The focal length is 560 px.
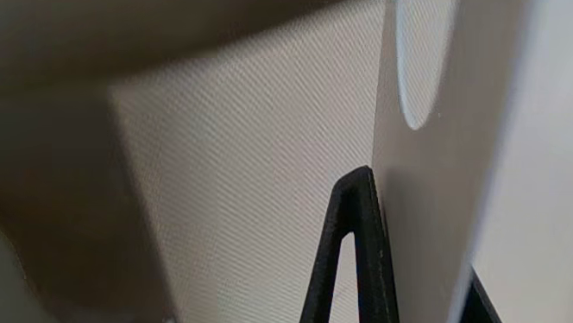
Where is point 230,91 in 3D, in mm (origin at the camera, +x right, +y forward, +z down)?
(-19, 200, -24)

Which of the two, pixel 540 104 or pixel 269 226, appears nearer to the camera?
pixel 269 226

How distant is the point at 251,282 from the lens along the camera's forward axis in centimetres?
24.7

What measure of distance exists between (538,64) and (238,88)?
247mm

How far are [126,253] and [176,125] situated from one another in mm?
47

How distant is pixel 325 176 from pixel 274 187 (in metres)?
0.029

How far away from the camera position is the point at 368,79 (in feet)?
0.807

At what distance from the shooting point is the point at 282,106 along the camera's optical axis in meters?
0.219

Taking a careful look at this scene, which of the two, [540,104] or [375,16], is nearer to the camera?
[375,16]

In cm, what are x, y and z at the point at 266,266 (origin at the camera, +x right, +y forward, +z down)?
(-0.9, 24.9, 4.7)

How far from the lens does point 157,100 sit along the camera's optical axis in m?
0.179

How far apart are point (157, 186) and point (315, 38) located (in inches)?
3.18

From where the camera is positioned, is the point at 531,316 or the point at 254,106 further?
the point at 531,316

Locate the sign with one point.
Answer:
[440, 177]

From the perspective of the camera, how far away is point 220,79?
0.194 metres

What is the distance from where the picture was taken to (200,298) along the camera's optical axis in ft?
0.751

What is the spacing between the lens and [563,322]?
0.773 meters

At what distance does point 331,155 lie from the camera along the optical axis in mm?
248
